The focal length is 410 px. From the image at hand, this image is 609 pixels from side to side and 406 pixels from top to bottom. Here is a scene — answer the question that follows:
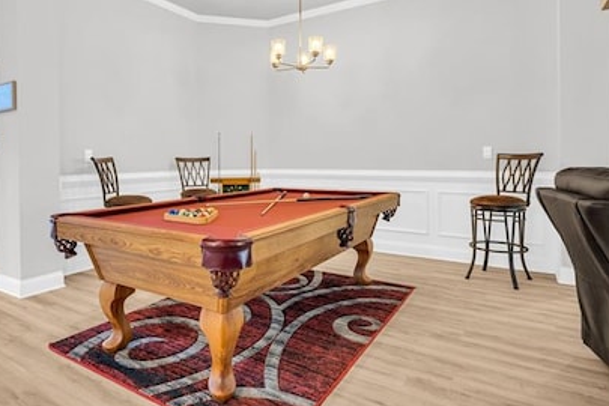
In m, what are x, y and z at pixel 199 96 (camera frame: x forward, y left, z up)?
(5.40, 1.45, 1.45)

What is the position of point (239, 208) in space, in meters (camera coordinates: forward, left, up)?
(2.75, 0.44, -0.03)

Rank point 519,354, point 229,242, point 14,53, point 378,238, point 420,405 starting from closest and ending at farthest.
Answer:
point 229,242
point 420,405
point 519,354
point 14,53
point 378,238

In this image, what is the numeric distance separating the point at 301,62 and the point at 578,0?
8.04ft

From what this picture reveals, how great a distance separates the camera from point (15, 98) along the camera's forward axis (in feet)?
9.85

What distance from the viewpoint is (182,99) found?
5.16 meters

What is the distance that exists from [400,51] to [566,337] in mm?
3271

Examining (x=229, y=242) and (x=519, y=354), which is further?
(x=519, y=354)

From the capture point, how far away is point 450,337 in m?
2.70

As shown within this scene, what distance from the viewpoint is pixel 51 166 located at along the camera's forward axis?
3288 mm

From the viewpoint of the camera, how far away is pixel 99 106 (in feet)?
13.6

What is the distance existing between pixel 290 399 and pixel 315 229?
787 mm

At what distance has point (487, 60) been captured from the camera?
438cm

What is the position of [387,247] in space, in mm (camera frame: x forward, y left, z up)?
(4984, -917, -484)

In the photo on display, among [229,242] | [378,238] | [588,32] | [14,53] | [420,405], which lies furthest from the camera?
[378,238]

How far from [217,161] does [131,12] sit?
213cm

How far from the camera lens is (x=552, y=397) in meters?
2.09

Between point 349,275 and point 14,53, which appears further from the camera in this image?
point 349,275

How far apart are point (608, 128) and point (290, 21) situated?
3.67 metres

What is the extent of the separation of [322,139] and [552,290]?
287 cm

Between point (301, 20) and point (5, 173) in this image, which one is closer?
point (5, 173)

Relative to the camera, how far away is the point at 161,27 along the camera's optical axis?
4795 millimetres

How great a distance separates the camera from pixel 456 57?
4528 millimetres
